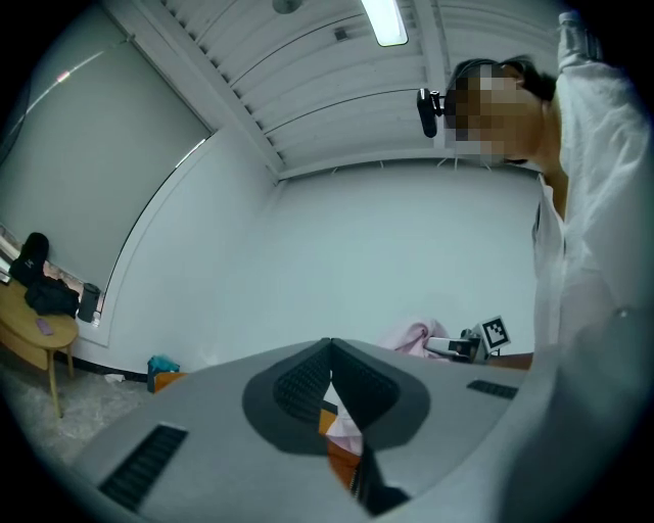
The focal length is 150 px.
Quick check: how far is the surface at [458, 186] from the surface at [359, 145]? (in feet) A rough figure will do. Digits only.
Answer:
3
Quick check: how far is the surface at [239, 245] from the surface at [409, 130]? (in feet) A rough figure will do. Digits only.
Answer:
7
Quick check: how far is the surface at [221, 297] from the surface at [261, 230]? (in feet) A rough figure will do. Digits only.
Answer:
3
The surface at [221, 297] and the surface at [458, 186]: which one is nearer to the camera?
Answer:
surface at [458, 186]
I need to know: is the surface at [261, 230] over 10 feet from the camera?
Answer:
No.
